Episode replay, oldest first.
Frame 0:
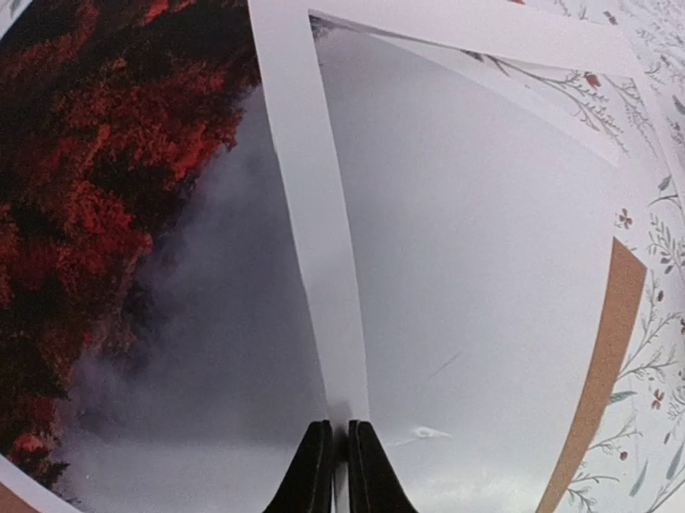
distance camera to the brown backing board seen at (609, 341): 152 millimeters
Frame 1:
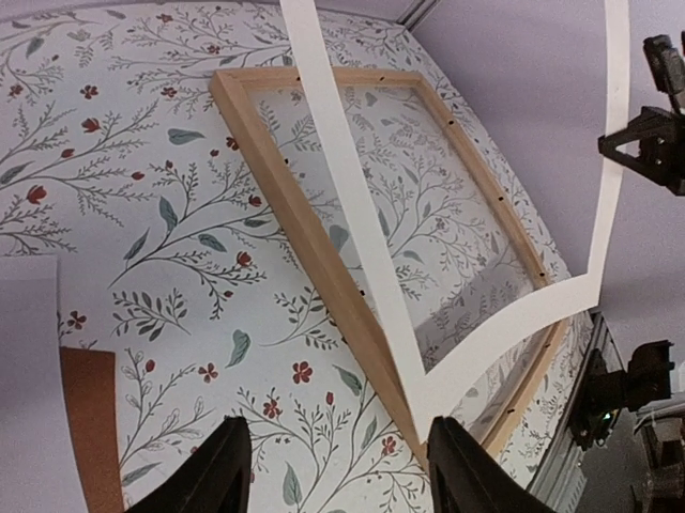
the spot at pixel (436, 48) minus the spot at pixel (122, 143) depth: 424 millimeters
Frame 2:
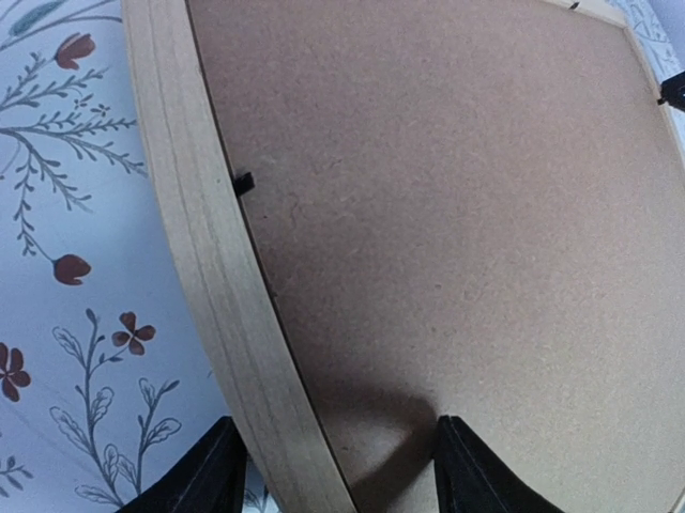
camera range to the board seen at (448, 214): 110 millimeters
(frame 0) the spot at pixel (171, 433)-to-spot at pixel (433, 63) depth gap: 44 millimeters
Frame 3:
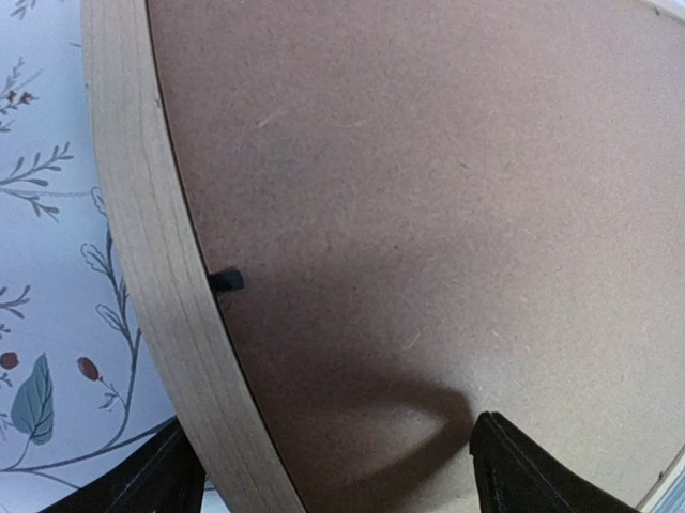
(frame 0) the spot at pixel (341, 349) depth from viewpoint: 135 millimeters
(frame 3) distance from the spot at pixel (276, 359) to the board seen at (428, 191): 58 millimeters
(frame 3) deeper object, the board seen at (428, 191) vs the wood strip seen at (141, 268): the board
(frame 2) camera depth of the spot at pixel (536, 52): 136 millimeters
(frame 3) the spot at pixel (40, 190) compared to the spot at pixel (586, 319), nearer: the spot at pixel (40, 190)
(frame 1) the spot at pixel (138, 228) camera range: 229 millimeters
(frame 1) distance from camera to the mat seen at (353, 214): 250 millimeters
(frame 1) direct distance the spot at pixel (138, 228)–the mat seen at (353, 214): 152 millimeters
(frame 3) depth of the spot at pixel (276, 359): 85 millimeters
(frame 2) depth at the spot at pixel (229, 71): 99 millimeters
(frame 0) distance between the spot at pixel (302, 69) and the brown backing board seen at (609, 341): 206 millimeters
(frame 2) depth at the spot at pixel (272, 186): 97 millimeters
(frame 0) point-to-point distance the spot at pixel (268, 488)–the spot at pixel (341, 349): 65 millimeters
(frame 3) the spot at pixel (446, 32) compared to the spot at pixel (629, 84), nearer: the spot at pixel (446, 32)
